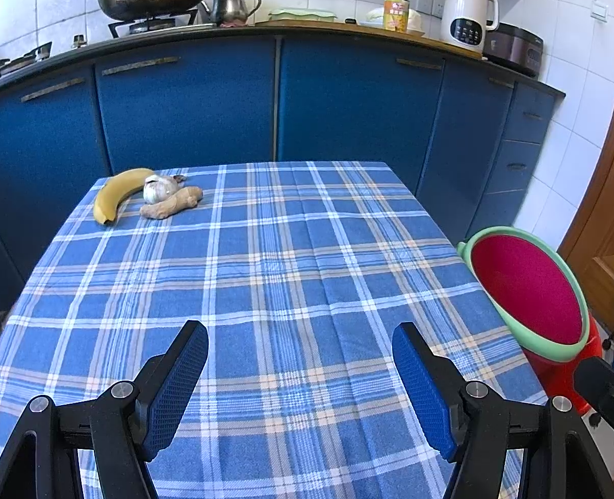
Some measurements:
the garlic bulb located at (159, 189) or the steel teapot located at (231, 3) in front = garlic bulb
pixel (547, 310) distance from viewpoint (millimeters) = 428
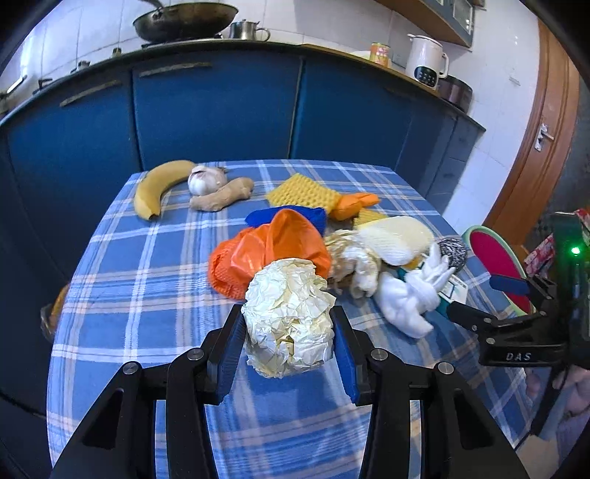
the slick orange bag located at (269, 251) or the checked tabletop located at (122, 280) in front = slick orange bag
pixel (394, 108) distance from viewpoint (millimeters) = 583
